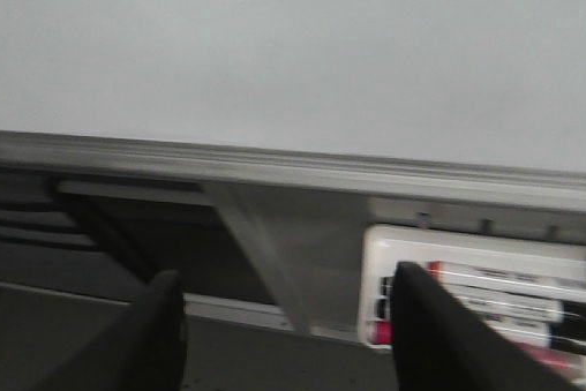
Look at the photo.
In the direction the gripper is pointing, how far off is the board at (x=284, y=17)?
Roughly 15.7 centimetres ahead of the tips.
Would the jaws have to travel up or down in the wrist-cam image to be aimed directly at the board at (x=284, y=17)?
I'd say up.
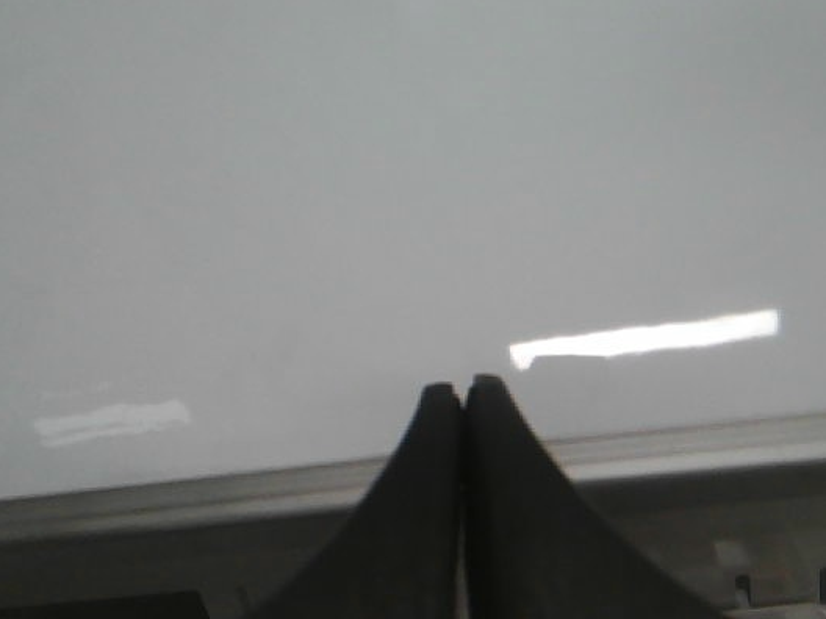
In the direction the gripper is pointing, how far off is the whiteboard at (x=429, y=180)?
Roughly 21.9 centimetres ahead of the tips.
